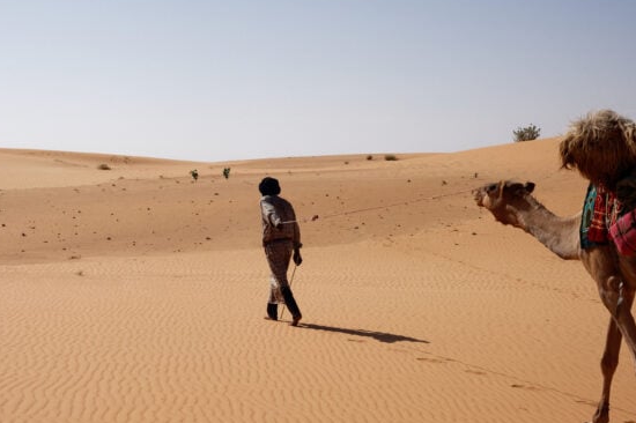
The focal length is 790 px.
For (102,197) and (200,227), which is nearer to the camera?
(200,227)

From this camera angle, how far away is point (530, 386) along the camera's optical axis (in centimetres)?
969

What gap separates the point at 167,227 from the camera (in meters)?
28.8

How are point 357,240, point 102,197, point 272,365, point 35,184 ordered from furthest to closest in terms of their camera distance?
point 35,184 → point 102,197 → point 357,240 → point 272,365

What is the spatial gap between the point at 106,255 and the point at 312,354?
14587 mm

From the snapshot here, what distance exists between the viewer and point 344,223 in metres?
28.8

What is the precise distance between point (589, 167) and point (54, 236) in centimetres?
2333

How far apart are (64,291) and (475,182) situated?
866 inches

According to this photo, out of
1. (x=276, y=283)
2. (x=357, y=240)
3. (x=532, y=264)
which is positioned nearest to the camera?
(x=276, y=283)

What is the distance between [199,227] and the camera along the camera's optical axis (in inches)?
1132

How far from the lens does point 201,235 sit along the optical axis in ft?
90.7

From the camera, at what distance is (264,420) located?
8.02m

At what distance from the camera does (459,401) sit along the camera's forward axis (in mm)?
8837

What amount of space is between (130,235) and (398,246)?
31.8 feet

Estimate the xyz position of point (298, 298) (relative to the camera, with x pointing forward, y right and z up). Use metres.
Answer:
(15.94, -0.39, -1.79)

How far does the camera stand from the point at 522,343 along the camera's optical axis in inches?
482

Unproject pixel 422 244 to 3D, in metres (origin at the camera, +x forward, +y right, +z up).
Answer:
(24.90, 3.29, -1.06)

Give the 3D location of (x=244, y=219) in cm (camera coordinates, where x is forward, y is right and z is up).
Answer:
(2960, -278, -30)

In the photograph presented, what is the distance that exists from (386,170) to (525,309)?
28002 mm

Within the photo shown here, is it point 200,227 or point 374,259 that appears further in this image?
point 200,227

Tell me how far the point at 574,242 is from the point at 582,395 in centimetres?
237

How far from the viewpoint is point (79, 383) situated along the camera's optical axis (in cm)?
918

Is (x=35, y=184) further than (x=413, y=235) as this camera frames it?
Yes
